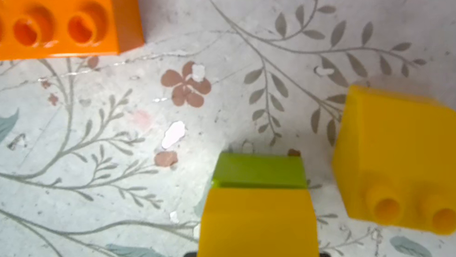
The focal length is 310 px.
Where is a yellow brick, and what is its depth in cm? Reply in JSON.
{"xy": [397, 162], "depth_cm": 8.9}
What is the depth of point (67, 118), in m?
0.119
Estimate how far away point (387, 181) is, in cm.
8.7
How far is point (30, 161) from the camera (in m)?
0.124
